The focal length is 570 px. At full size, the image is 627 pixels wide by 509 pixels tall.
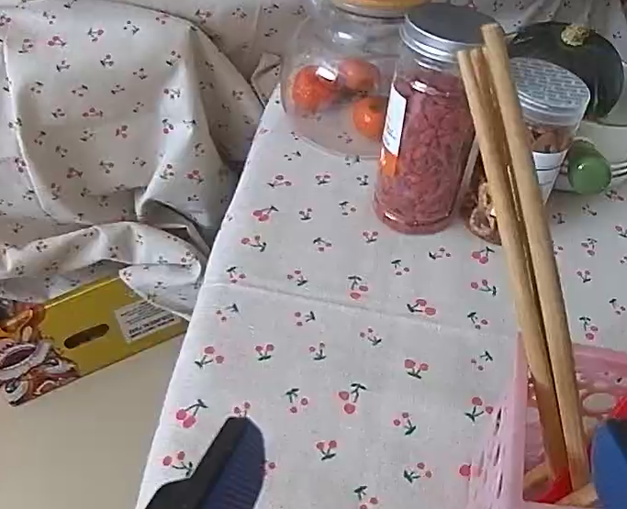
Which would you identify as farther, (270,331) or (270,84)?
(270,84)

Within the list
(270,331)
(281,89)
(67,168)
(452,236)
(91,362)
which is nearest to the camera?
(270,331)

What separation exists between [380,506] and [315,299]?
0.431 feet

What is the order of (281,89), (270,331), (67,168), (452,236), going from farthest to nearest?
(67,168) → (281,89) → (452,236) → (270,331)

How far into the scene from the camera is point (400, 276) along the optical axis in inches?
13.87

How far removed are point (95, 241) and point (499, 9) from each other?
1.619 feet

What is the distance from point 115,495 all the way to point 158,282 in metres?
0.237

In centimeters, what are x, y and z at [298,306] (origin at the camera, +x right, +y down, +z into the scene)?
(-0.9, 3.1, 33.5)

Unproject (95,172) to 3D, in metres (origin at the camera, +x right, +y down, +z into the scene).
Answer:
(-0.221, -0.082, 0.532)

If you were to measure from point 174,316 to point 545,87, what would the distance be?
49.7 cm

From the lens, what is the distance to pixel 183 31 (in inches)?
18.00

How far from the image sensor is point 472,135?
1.070ft

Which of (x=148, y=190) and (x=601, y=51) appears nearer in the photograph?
(x=601, y=51)

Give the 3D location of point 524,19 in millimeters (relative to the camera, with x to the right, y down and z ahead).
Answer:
(224, -267, 560)

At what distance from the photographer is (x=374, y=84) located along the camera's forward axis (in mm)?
404

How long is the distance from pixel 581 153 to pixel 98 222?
0.457 m

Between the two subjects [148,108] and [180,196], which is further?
[180,196]

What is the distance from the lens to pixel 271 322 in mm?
326

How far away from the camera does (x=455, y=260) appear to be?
363 mm

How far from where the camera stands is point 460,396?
0.294 metres

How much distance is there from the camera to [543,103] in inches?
11.54

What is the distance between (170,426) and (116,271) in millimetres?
344

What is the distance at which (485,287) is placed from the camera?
0.348 m
